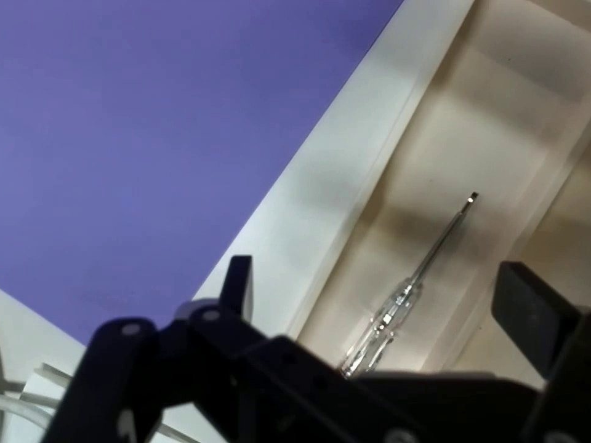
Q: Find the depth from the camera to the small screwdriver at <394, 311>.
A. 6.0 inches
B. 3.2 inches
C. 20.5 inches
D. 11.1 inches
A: D
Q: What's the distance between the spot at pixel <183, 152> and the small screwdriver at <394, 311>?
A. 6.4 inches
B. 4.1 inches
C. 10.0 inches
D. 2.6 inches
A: A
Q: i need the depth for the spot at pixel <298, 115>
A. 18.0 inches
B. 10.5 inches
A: B
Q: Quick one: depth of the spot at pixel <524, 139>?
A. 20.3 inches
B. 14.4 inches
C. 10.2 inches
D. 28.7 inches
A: C
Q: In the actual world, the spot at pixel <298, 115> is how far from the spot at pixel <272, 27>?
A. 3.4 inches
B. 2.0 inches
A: B
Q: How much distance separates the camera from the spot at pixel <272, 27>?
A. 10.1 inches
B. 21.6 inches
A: A
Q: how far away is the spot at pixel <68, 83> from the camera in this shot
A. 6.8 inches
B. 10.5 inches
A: B
